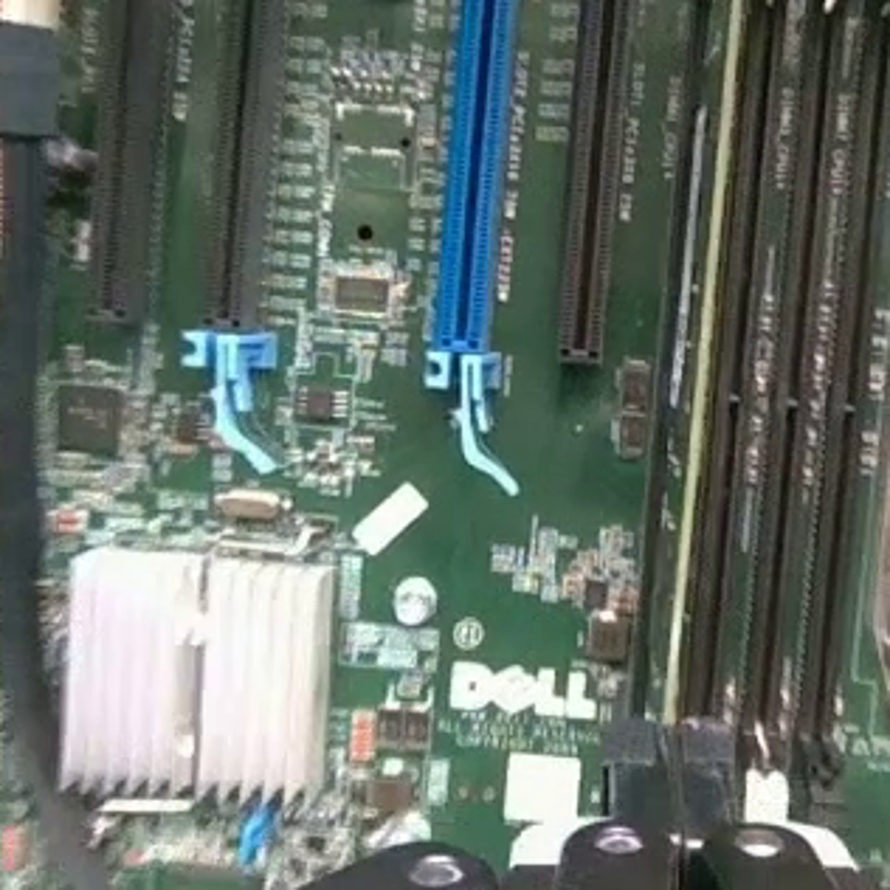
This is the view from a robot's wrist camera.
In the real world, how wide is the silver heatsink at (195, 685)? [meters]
0.046 meters
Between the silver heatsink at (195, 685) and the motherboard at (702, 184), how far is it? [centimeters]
12.6 centimeters
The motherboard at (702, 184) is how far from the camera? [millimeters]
197 millimeters
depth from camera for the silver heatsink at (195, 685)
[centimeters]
19.4 centimeters
